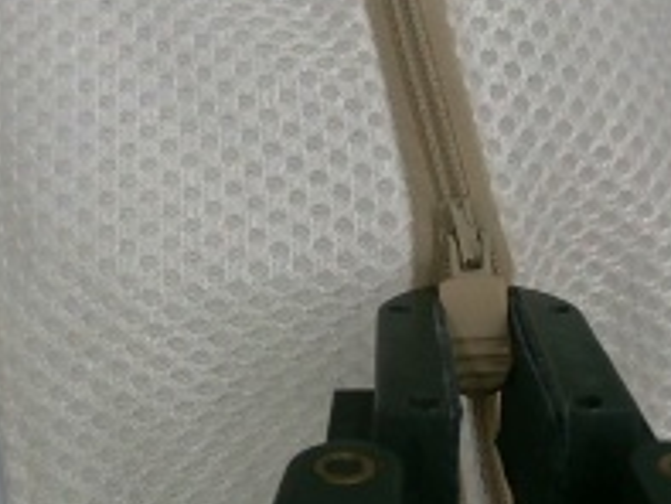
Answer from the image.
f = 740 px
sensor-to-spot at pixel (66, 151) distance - 130 mm
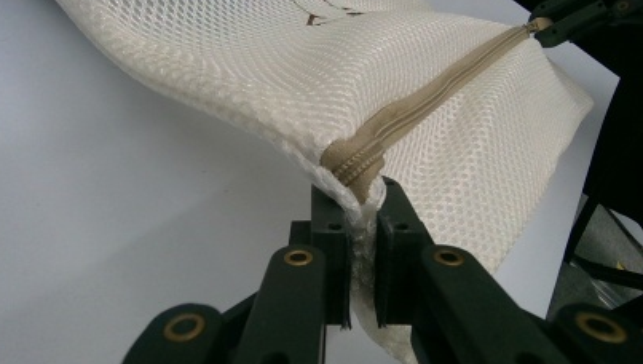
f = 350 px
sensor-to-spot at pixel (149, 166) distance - 141 mm
